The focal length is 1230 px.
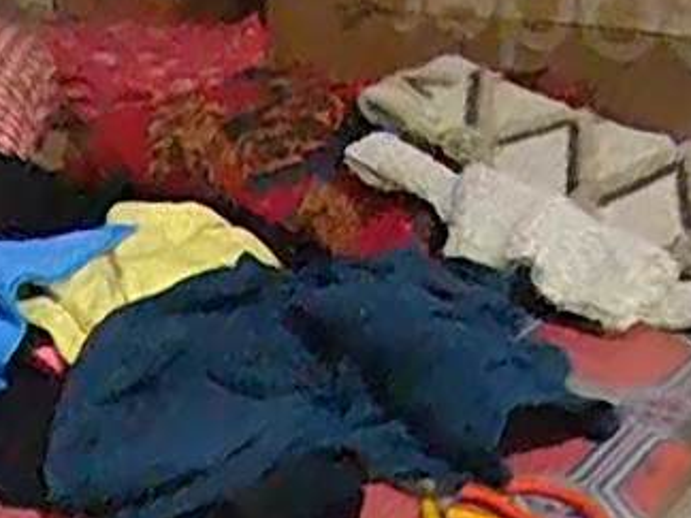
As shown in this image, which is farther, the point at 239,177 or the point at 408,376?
the point at 239,177

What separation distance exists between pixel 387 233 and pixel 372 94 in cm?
15.4

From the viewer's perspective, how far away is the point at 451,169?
1165 mm

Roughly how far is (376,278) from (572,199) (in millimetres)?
263

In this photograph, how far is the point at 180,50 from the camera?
1.832 meters

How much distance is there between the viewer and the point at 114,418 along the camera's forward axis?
0.864 m

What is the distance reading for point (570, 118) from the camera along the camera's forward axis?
1.248 m

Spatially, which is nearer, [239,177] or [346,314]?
[346,314]

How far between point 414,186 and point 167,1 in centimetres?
115.1

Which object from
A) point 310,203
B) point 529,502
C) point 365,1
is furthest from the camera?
point 365,1

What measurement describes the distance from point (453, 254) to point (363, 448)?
1.124 ft

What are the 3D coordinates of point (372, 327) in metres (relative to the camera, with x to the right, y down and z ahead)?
(0.020, 0.051, 0.915)

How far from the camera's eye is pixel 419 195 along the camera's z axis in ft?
3.853

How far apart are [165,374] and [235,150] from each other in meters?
0.431

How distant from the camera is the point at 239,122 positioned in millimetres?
1290

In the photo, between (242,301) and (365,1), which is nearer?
(242,301)

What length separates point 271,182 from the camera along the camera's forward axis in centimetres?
125.5

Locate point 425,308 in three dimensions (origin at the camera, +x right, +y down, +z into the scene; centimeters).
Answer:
(6.1, 3.7, 93.0)

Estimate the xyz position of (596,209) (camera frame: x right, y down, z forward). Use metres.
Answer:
(0.230, -0.045, 1.126)

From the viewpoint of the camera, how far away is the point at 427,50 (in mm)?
1638

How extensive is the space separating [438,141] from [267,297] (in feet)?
1.001

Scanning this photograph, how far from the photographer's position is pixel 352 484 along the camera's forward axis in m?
0.789

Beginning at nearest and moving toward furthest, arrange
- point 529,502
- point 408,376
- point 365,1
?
point 529,502 → point 408,376 → point 365,1
